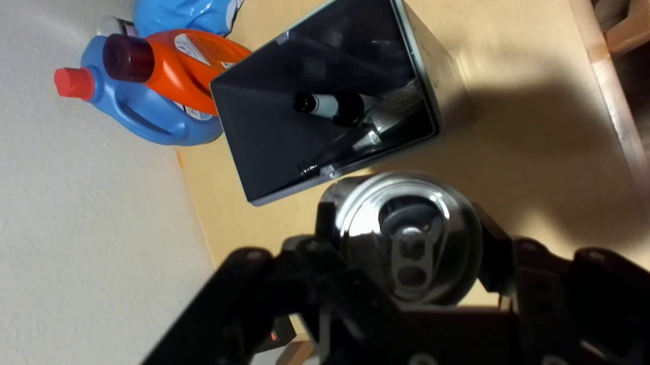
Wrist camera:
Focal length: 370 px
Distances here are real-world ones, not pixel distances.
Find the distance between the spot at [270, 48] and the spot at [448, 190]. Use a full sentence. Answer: The segment joining the spot at [270, 48] and the spot at [448, 190] has a length of 27.5 centimeters.
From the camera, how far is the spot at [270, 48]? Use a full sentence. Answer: Judging by eye, the spot at [270, 48] is 36.2 centimeters from the camera.
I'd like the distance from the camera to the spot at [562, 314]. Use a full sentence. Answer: The camera is separated from the spot at [562, 314] by 8.5 centimeters.
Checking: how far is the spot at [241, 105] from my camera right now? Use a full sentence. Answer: The spot at [241, 105] has a depth from the camera of 43.2 centimeters.
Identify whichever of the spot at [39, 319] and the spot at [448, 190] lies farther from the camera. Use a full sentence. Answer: Comparing the spot at [39, 319] with the spot at [448, 190], the object at greater depth is the spot at [39, 319].
